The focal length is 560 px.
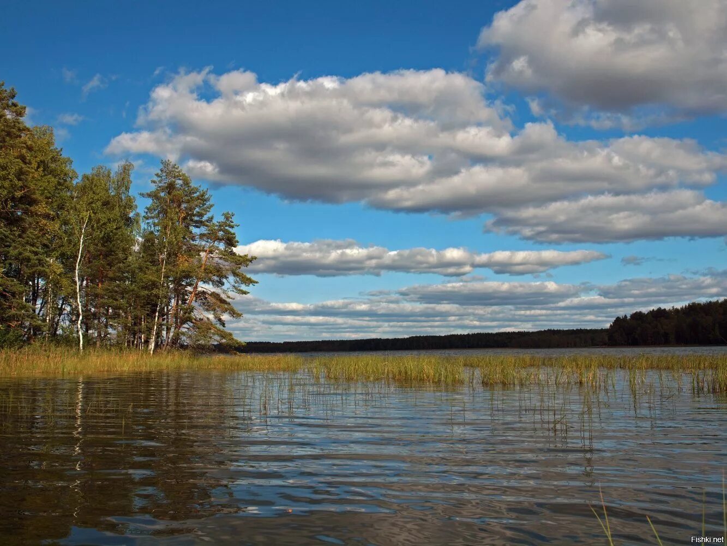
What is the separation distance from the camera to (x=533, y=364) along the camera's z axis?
97.1 feet

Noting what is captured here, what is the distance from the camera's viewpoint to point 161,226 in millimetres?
39625

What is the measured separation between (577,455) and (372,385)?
12039 mm

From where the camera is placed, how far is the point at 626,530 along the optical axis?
4344 mm

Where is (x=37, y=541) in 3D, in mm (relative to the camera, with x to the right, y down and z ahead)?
(-2301, 1895, 3941)

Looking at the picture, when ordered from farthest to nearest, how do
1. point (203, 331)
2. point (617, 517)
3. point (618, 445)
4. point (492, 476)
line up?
1. point (203, 331)
2. point (618, 445)
3. point (492, 476)
4. point (617, 517)

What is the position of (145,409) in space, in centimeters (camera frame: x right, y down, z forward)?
(-463, 290, 1185)

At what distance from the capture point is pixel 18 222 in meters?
30.7

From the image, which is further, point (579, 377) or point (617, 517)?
point (579, 377)

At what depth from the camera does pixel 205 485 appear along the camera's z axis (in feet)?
18.5

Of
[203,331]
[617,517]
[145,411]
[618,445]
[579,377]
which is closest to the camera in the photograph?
[617,517]

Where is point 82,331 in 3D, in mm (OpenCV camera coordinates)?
(-18154, 3747, 36031)

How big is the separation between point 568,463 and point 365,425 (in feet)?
13.1

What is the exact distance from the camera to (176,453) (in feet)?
23.5

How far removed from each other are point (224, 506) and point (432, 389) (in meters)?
13.0

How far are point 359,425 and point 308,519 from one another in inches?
211

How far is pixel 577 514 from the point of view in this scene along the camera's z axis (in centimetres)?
473

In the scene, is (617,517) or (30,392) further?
(30,392)

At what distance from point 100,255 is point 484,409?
3619 centimetres

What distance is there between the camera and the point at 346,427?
9.72m

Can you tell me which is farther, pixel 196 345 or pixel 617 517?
pixel 196 345

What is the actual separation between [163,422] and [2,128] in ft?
91.0

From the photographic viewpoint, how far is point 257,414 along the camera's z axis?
37.3 feet
